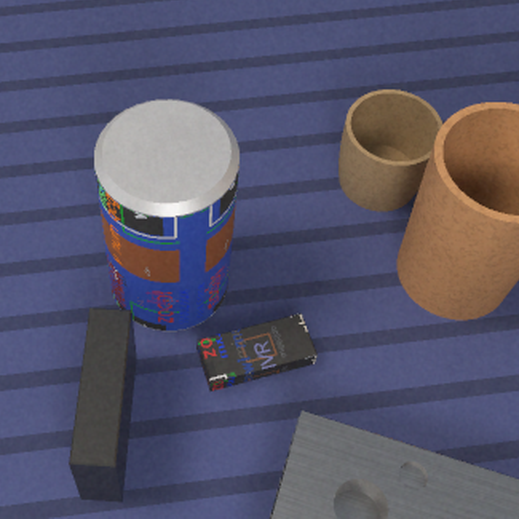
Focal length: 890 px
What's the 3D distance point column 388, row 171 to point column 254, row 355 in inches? 4.9
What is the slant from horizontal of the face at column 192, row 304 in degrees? 90
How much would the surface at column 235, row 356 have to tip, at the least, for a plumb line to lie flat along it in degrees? 90
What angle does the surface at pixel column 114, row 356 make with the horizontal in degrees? 0
